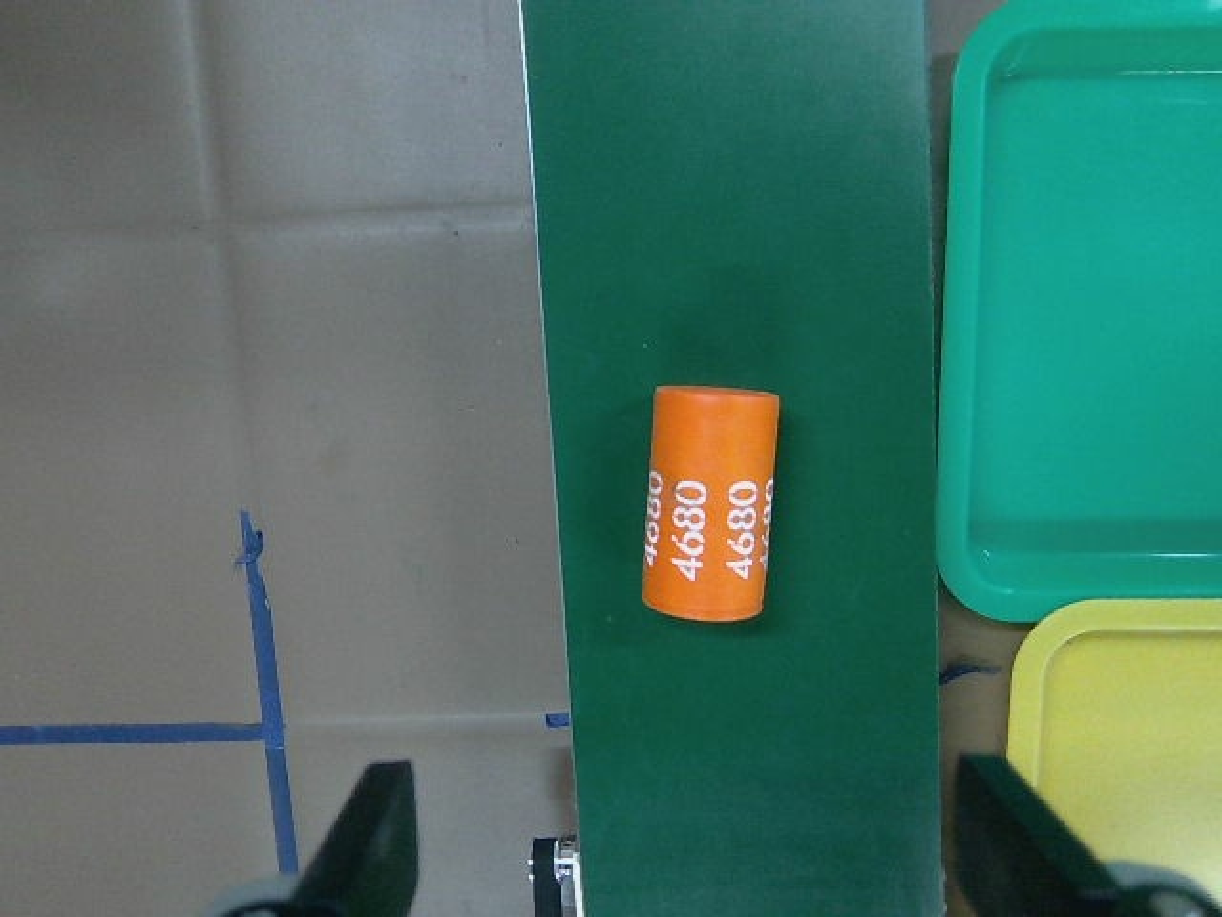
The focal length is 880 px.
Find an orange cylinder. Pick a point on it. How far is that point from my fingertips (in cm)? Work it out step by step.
Where the fingertips would meet: at (682, 784), depth ≈ 16.0 cm
Orange cylinder: at (715, 434), depth ≈ 31.8 cm
Ahead = object depth - fingertip depth = 31.8 - 16.0 = 15.8 cm
Right of the fingertips ≈ 2.3 cm
Down from the fingertips ≈ -6.7 cm
Total distance = √(ahead² + right² + down²) = √(15.8² + 2.3² + (-6.7)²) = 17.3 cm
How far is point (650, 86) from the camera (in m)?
0.325
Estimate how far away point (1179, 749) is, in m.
0.423
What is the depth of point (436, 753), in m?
0.440
